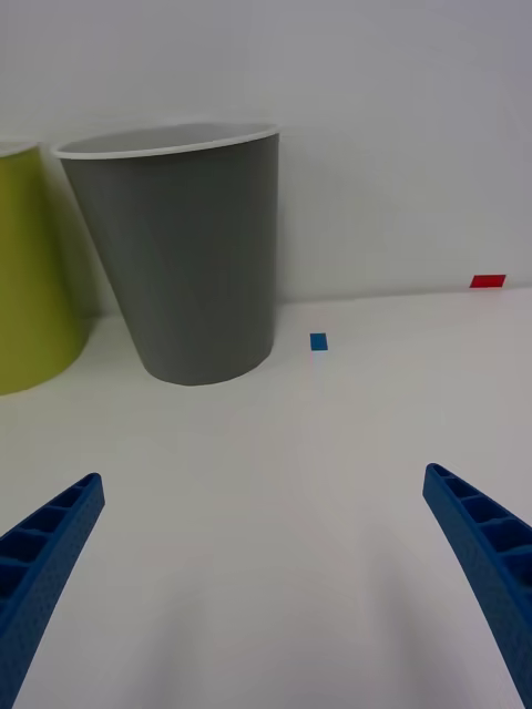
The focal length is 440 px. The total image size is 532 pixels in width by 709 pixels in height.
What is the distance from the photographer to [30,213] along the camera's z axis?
0.410 meters

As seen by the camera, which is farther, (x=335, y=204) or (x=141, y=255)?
(x=335, y=204)

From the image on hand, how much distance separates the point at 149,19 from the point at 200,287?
26.8cm

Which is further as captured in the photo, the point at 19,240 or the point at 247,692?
the point at 19,240

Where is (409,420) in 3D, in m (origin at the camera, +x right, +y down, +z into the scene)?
(0.130, 0.058, 0.390)

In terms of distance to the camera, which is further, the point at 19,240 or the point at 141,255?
the point at 19,240

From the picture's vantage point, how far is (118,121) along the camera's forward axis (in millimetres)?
463

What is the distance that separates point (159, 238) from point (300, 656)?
306 millimetres

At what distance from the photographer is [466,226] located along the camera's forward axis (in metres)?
0.543

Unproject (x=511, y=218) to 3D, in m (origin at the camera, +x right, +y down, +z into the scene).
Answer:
(0.309, -0.171, 0.539)

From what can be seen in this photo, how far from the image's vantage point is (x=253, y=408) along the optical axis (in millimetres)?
419

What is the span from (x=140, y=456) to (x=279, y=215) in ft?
1.068

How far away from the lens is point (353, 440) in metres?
0.375

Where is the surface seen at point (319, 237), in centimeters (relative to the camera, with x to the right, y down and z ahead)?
(6.9, -14.8, 54.7)

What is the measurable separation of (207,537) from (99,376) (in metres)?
0.251

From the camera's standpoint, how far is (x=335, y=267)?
22.52 inches

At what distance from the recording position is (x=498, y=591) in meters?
0.097

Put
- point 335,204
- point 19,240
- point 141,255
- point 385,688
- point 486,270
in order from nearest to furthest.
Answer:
point 385,688, point 141,255, point 19,240, point 335,204, point 486,270

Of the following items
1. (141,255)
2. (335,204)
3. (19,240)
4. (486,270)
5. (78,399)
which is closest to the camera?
(141,255)

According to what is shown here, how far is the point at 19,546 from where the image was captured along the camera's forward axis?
0.381 feet

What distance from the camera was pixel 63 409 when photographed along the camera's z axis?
1.438 ft

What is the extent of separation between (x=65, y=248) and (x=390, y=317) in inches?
16.46

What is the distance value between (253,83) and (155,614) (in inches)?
18.88
